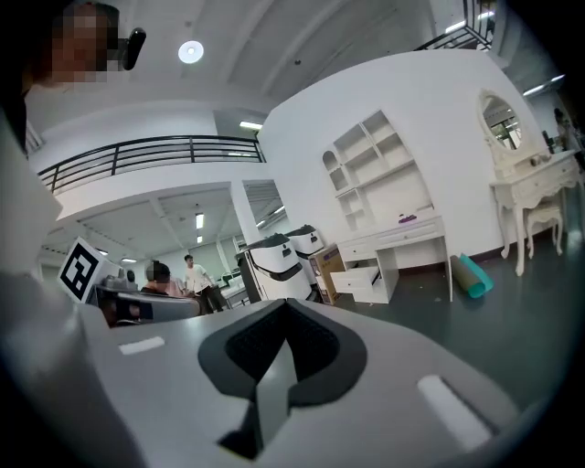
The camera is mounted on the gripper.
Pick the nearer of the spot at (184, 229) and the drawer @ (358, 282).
the drawer @ (358, 282)
